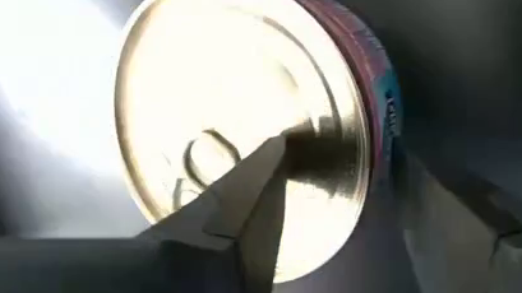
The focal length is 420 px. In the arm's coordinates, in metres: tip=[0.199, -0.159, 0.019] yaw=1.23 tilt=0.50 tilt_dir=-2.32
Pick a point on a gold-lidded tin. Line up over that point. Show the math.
Gold-lidded tin: at (246, 119)
Spot straight below the gripper: (344, 158)
Error right in the image ≈ -0.019 m
Error up in the image ≈ 0.012 m
Image right, in the arm's axes = (cos(yaw), sin(yaw)) = (cos(1.23), sin(1.23)) = (0.334, 0.942)
Image up, in the arm's axes = (-sin(yaw), cos(yaw)) = (-0.942, 0.334)
Move = error right · image right + error up · image up = -0.019 · (0.334, 0.942) + 0.012 · (-0.942, 0.334) = (-0.018, -0.014) m
Goal = tip + move = (0.199, -0.159) + (-0.018, -0.014) = (0.181, -0.173) m
Length of the move = √((-0.018)² + (-0.014)²) = 0.023 m
Lined up already (within 0.02 m)? 0.023 ≥ 0.02, so no
